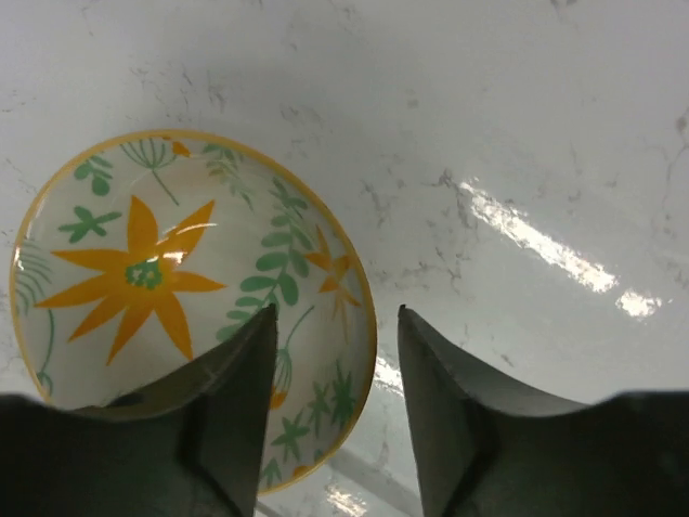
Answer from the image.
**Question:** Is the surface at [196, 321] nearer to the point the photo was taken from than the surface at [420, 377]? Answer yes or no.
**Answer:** No.

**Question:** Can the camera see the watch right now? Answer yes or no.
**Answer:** No.

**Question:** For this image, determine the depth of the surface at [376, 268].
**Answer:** It's about 6.8 inches away.

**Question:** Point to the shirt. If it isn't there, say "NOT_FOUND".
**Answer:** NOT_FOUND

